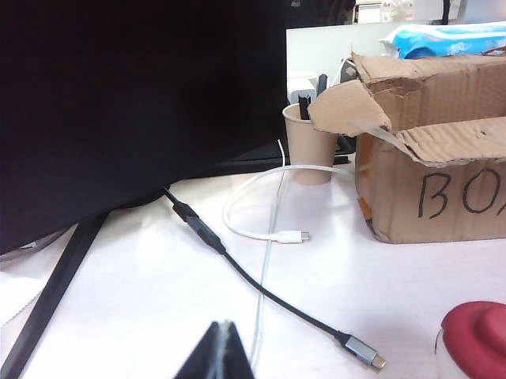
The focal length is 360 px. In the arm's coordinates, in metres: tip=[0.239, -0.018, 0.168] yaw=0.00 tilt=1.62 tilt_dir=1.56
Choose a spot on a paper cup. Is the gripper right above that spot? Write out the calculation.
Paper cup: pixel (308, 145)
Going straight down, the gripper lands: below the image
Error right in the image ≈ 0.065 m
Error up in the image ≈ 0.360 m
Image right, in the arm's axes = (cos(yaw), sin(yaw)) = (cos(0.00), sin(0.00)) = (1.000, 0.000)
Image up, in the arm's axes = (-sin(yaw), cos(yaw)) = (0.000, 1.000)
Move = error right · image right + error up · image up = 0.065 · (1.000, 0.000) + 0.360 · (0.000, 1.000) = (0.065, 0.360) m
New position = tip + move = (0.239, -0.018) + (0.065, 0.360) = (0.304, 0.342) m
Distance to move = √(0.065² + 0.360²) = 0.366 m
Lined up (within 0.02 m)? 0.366 ≥ 0.02, so no
